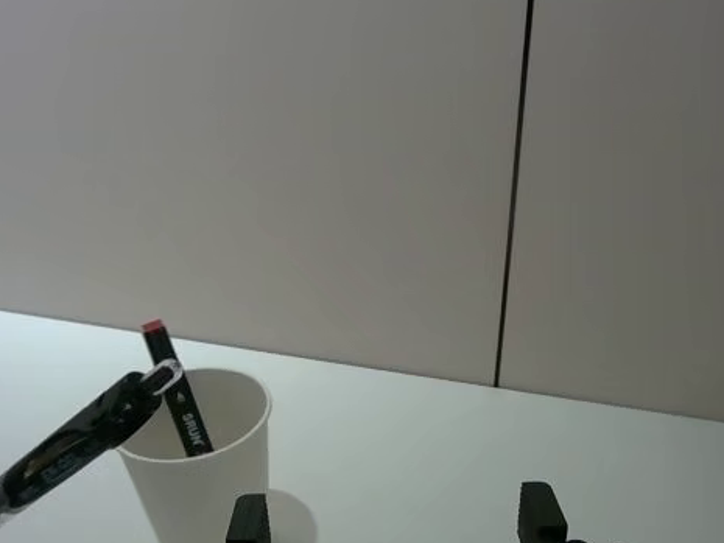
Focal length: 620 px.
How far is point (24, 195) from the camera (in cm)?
60.8
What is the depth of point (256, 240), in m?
0.560
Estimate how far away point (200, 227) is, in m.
0.570
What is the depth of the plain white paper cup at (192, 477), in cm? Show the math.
Physical size ≈ 9.6 cm
Edge pixels: (151, 524), (268, 393)
Size in pixels = √((268 - 151)² + (524 - 393)²) = 176 px
Depth = focal length × physical size / size in pixels = 620 × 9.6 / 176 = 33.8 cm
